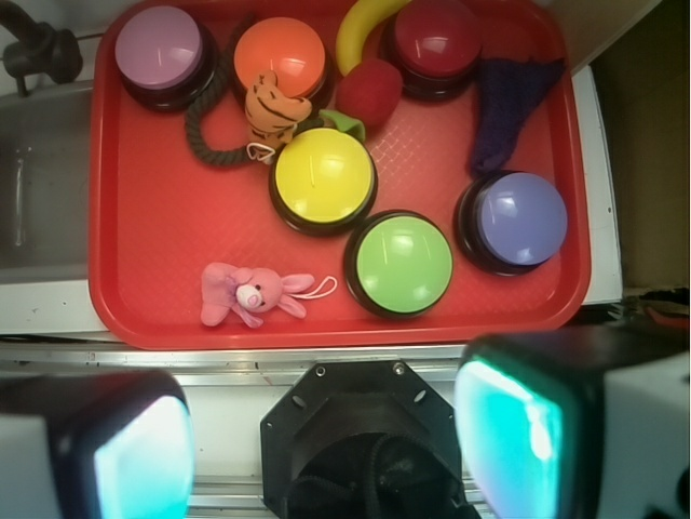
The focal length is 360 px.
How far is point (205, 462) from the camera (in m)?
0.278
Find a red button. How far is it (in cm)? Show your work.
Pixel: (436, 40)
Endpoints: (395, 38), (481, 38)
Span in pixels = 481 - 395 = 86 px
Physical span: about 6.8 cm
Depth = focal length * physical span / span in pixels = 360 * 6.8 / 86 = 28.5 cm
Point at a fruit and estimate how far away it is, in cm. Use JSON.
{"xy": [371, 93], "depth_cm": 25.8}
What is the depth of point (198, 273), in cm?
28.9
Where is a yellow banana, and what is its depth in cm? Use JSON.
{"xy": [360, 32], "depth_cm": 28.0}
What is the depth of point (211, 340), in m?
0.275
